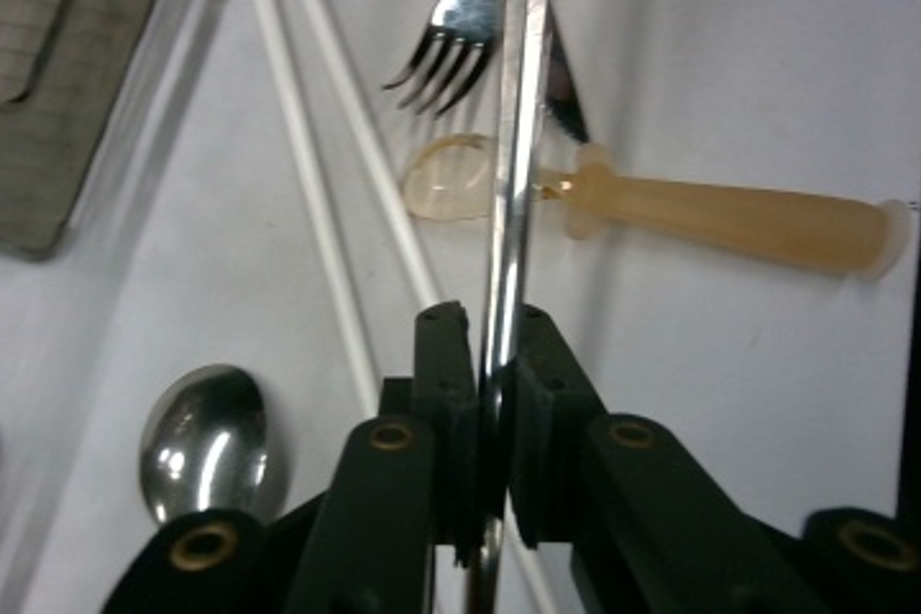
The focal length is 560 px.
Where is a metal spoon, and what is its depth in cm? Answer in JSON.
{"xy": [203, 454], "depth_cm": 14.7}
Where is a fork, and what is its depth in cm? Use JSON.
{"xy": [472, 31], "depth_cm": 17.4}
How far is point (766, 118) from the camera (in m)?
0.160
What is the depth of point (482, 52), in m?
0.173
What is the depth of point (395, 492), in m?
0.061
